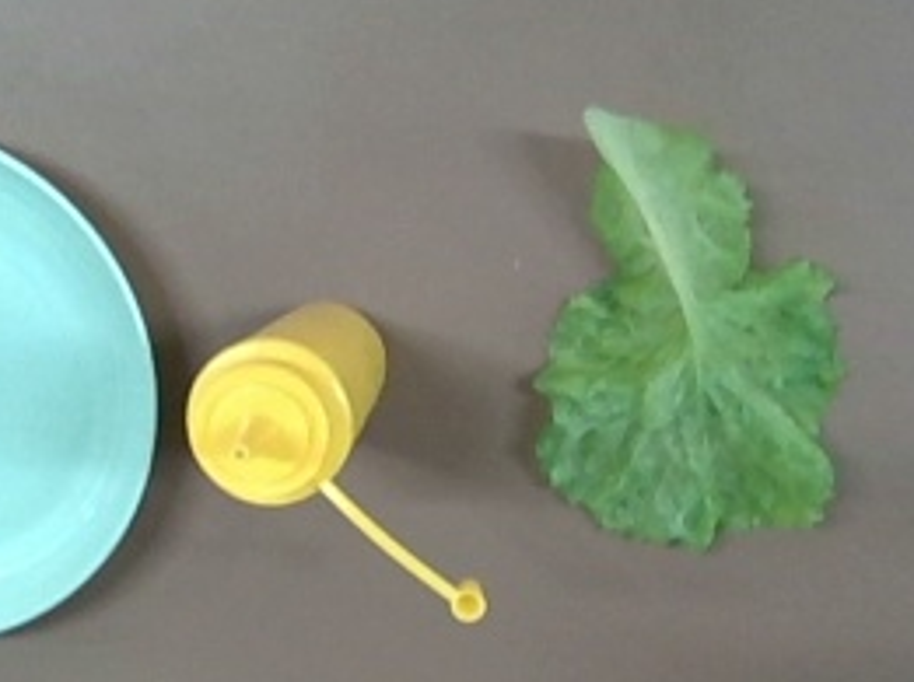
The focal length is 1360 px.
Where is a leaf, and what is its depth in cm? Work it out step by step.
Position in the image: (695, 368)
Opposite edges: (665, 540), (734, 176)
Apparent span = √((734 - 665)² + (540 - 176)²) = 370 px
True span ≈ 13.9 cm
Distance from the camera = focal length · true span / apparent span = 1360 · 13.9 / 370 = 51.1 cm
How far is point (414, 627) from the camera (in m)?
0.547
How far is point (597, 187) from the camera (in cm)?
49.7
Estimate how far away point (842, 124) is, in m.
0.496
